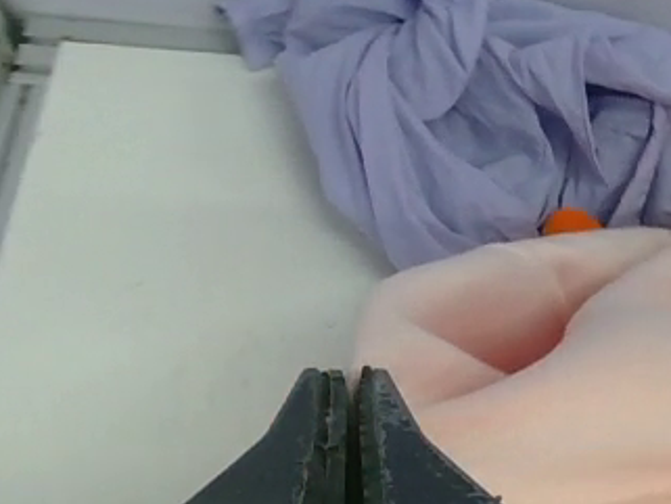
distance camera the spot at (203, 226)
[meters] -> 0.610m
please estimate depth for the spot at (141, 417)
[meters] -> 0.545m
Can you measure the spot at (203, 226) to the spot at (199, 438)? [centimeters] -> 15.8cm
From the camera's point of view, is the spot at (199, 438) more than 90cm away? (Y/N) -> N
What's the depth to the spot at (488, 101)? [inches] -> 22.3in
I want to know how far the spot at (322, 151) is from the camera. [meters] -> 0.569m
